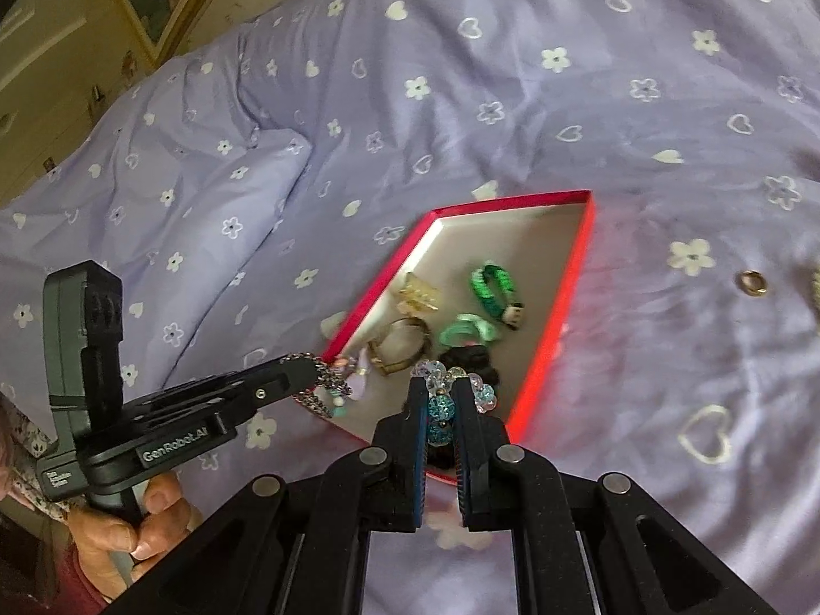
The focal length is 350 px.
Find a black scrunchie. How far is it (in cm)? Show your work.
Location: (474, 359)
Edges: (449, 349), (497, 372)
Apparent size = √((497 − 449)² + (372 − 349)²) = 53 px
Physical size ≈ 3.6 cm
Distance from the camera = focal length × physical size / apparent size = 350 × 3.6 / 53 = 23.8 cm
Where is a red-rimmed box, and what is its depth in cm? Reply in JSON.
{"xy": [536, 237], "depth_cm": 33.6}
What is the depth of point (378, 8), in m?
0.45
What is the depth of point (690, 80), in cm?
31.4
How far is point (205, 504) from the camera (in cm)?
26.7
